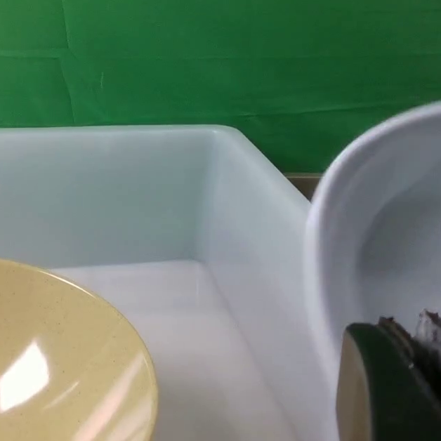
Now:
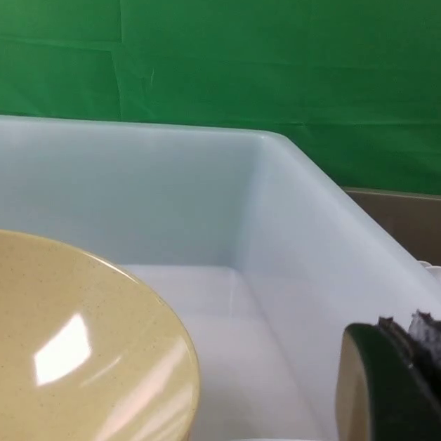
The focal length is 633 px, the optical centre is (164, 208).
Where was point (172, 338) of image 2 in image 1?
[131, 351]
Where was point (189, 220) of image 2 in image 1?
[150, 219]
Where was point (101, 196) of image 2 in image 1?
[61, 202]
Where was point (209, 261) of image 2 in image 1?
[174, 256]
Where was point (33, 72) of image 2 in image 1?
out of view
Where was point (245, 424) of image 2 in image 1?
[214, 418]
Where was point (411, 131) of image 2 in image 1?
[360, 115]
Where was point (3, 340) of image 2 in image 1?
out of view
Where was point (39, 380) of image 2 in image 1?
[4, 405]
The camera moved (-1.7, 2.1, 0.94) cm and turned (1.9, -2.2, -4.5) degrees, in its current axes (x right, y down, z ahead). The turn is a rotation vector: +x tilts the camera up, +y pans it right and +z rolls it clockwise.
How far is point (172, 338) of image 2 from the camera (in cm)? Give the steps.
Same point in image 1: (131, 351)
Lens distortion: small
Without the rotation = (131, 351) rotated by (-1.9, 2.2, 4.5) degrees = (143, 371)
Disparity in y = 371 - 338 = 33 px
Pixels from centre = 371 - 208 = 163 px
Depth = (focal length * move down - pixels from centre * move ahead) / disparity = (633 * 2.1 - 163 * 0.94) / 33 = (1329.3 - 153.22) / 33 = 1176.08 / 33 = 35.6 cm
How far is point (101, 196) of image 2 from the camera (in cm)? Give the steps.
Same point in image 1: (61, 202)
Lens distortion: small
Without the rotation = (61, 202) rotated by (-1.9, 2.2, 4.5) degrees = (86, 216)
Disparity in y = 216 - 196 = 20 px
Pixels from centre = 216 - 208 = 8 px
Depth = (focal length * move down - pixels from centre * move ahead) / disparity = (633 * 2.1 - 8 * 0.94) / 20 = (1329.3 - 7.52) / 20 = 1321.78 / 20 = 66.1 cm
